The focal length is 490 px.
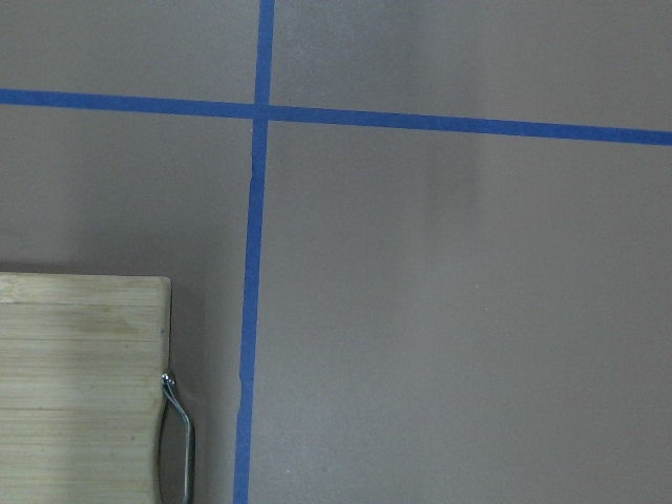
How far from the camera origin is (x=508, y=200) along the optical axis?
0.35 m

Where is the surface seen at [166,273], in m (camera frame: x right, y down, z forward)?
(-0.117, 0.016, 0.333)

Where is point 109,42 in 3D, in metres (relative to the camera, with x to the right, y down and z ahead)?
(-0.156, -0.142, 0.332)

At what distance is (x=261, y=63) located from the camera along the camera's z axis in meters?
0.34

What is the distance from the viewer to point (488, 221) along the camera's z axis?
1.140ft

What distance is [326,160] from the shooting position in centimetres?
34.1

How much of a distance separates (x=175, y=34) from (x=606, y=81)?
1.014ft

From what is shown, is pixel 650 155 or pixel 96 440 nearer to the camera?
pixel 96 440

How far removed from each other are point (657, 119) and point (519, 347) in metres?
0.20

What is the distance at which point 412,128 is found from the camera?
344 mm

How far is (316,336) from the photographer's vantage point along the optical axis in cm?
34.0

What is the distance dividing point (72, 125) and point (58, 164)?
28 mm

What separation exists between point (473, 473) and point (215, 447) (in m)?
0.18

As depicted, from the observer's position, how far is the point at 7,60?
32.7cm

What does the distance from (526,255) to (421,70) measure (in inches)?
5.98

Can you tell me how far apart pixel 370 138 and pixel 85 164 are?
0.643 ft

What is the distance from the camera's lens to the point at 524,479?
348 millimetres

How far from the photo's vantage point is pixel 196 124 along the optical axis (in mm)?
335

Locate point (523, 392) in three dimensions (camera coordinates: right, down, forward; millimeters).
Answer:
(134, 102, 348)
